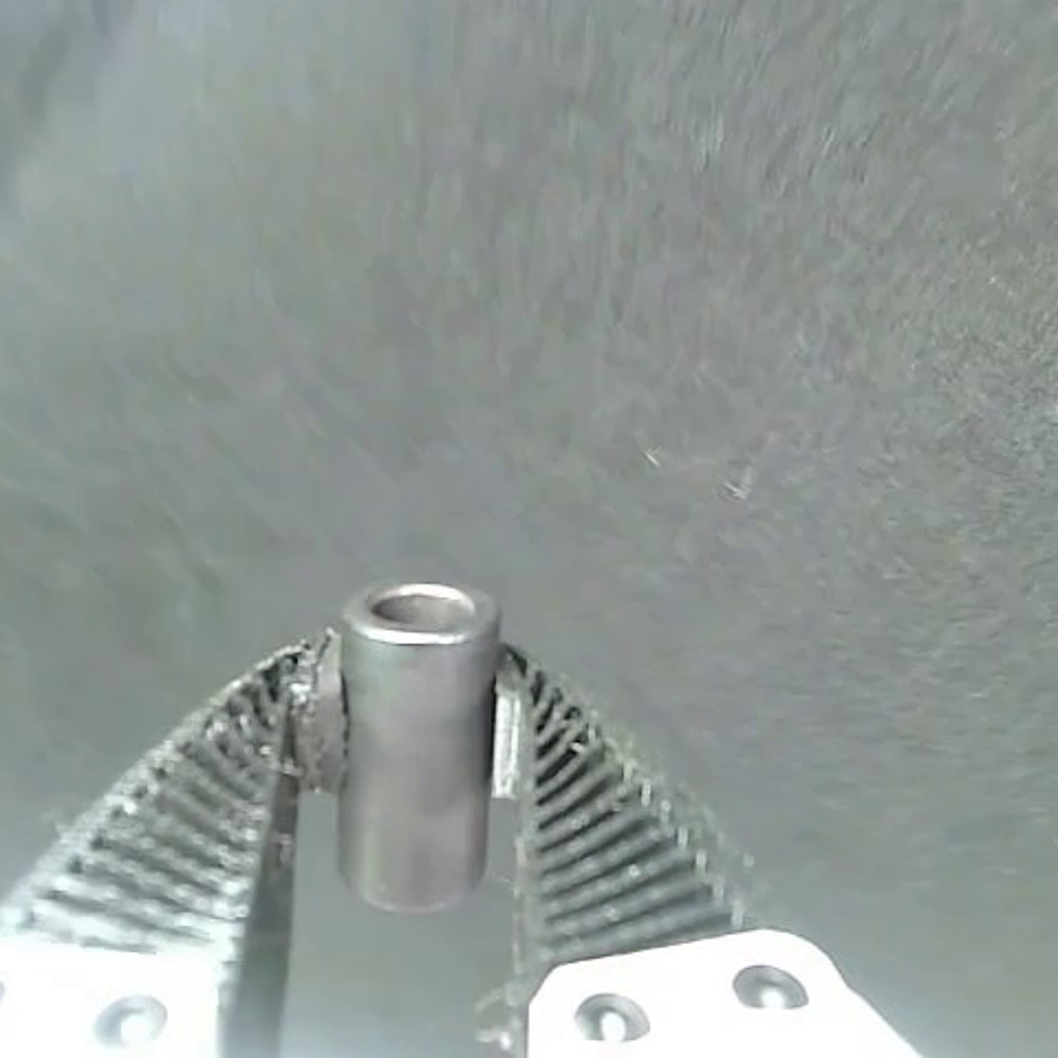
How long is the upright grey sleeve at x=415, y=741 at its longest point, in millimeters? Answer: 42 millimeters end to end.
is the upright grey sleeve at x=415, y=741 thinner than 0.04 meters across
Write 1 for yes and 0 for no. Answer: 1
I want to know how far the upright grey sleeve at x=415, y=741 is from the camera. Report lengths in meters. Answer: 0.122 meters, roughly.
